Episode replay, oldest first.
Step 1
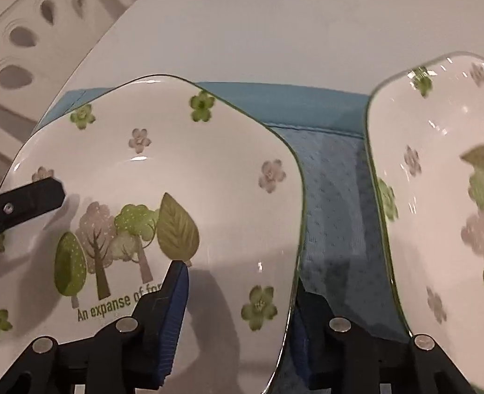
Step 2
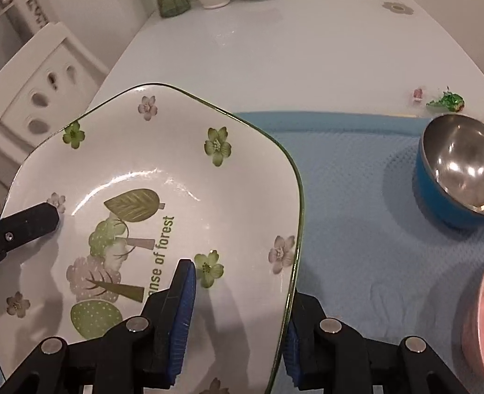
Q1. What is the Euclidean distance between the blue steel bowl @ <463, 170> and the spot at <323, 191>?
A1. Estimated: 15.8 cm.

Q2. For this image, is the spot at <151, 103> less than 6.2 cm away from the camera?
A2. no

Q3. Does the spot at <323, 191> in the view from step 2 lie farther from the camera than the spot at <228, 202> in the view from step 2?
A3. yes

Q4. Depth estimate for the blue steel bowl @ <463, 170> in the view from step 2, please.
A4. 23.3 cm, roughly.

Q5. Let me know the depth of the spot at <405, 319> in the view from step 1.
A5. Maybe 6.8 cm.

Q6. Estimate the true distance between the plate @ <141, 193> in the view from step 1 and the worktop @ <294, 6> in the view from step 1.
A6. Around 22.9 cm.

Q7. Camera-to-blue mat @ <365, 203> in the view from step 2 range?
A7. About 26.1 cm from the camera.

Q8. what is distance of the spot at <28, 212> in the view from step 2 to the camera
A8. 12.8 cm, roughly.

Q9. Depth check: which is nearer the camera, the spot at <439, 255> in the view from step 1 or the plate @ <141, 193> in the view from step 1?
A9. Should be the spot at <439, 255> in the view from step 1.

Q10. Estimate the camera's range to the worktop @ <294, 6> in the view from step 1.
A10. About 23.1 cm.

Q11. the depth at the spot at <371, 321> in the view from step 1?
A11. I'd estimate 9.6 cm.

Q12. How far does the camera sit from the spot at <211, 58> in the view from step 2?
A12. Estimated at 46.8 cm.

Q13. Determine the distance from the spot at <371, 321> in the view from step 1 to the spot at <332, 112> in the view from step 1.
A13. About 10.4 cm.

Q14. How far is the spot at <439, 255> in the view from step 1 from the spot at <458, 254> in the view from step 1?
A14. Around 1.2 cm, point to point.

